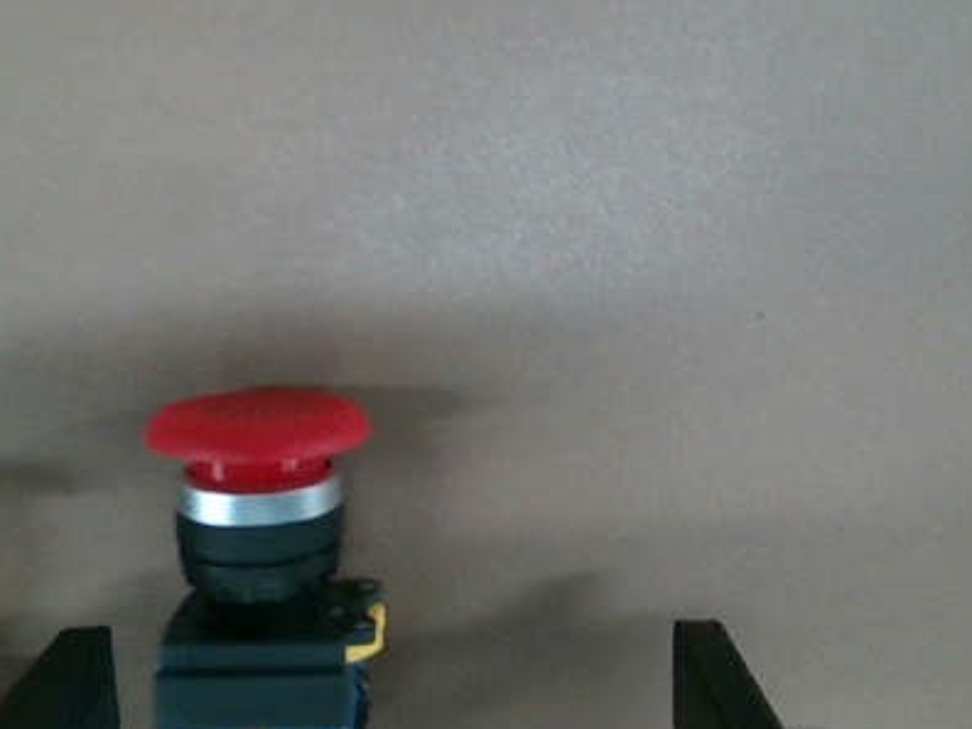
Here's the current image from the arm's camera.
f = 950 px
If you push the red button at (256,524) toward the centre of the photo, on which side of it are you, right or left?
Left.
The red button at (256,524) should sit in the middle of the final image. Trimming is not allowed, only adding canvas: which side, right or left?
Left.
